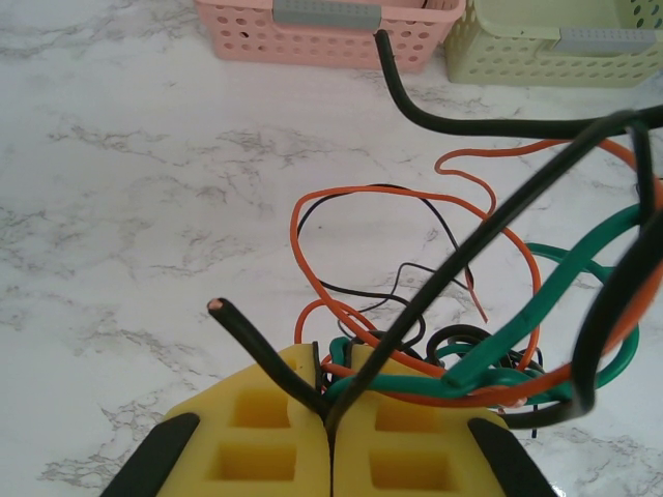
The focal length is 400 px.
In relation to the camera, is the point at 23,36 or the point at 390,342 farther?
the point at 23,36

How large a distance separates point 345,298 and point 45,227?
0.25m

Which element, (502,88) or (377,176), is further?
(502,88)

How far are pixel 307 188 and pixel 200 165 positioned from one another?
9.3 centimetres

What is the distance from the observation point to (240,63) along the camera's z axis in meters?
0.37

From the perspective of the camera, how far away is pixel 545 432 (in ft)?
1.03

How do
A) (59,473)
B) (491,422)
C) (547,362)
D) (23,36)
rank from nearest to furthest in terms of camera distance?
(491,422)
(59,473)
(547,362)
(23,36)

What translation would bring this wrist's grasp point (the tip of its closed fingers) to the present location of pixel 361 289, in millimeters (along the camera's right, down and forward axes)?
(25, 4, 235)

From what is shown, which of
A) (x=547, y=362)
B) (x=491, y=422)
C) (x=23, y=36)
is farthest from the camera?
(x=23, y=36)

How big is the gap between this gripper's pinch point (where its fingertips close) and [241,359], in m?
0.23

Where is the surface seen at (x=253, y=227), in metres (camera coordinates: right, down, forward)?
(-0.063, -0.017, 0.334)

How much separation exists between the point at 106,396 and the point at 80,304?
72 mm

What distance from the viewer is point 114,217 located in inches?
12.82

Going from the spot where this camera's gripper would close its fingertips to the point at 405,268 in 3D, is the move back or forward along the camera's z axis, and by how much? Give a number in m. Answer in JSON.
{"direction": "forward", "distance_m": 0.242}

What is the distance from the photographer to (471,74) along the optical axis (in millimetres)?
367

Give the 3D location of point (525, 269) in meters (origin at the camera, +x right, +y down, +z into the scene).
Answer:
(0.169, 0.019, 0.347)

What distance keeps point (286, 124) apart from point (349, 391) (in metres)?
0.32

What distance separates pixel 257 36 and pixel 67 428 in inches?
13.11

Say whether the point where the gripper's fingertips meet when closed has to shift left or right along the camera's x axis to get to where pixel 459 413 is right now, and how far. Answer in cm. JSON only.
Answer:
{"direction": "right", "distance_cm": 2.0}

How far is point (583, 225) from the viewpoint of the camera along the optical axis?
361 millimetres

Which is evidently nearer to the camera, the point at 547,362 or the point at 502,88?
the point at 547,362

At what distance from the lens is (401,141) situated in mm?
365

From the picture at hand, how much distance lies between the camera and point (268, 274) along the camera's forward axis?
0.33 meters

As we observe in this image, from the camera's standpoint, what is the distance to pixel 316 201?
344 millimetres

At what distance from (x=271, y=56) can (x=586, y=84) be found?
11.95 inches

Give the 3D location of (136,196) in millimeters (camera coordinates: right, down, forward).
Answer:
(-159, -42, 331)

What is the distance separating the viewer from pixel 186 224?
12.98 inches
